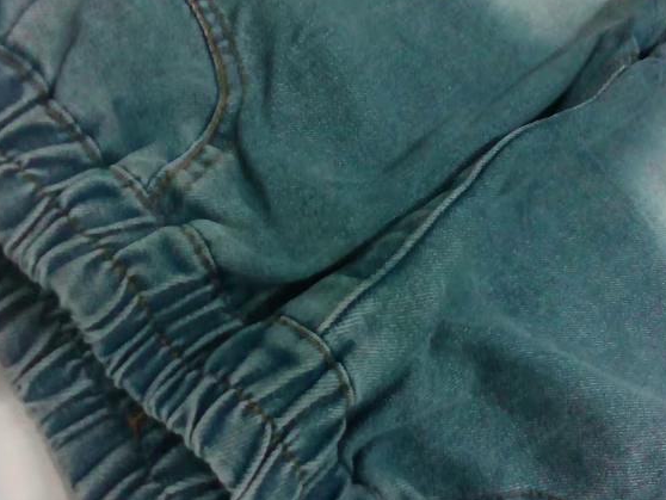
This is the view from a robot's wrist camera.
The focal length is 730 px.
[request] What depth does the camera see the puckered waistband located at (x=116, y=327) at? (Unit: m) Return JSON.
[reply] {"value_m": 0.180}
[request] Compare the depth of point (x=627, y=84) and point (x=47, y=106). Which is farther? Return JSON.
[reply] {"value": "point (x=627, y=84)"}
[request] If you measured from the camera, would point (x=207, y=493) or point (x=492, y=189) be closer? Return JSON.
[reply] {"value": "point (x=207, y=493)"}
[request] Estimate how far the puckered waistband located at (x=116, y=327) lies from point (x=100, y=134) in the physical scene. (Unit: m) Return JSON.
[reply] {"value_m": 0.058}
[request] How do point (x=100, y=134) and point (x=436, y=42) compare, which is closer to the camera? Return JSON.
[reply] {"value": "point (x=100, y=134)"}
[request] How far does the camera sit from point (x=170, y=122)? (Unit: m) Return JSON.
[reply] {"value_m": 0.220}
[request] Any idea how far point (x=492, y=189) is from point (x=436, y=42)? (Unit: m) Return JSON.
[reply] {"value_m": 0.068}
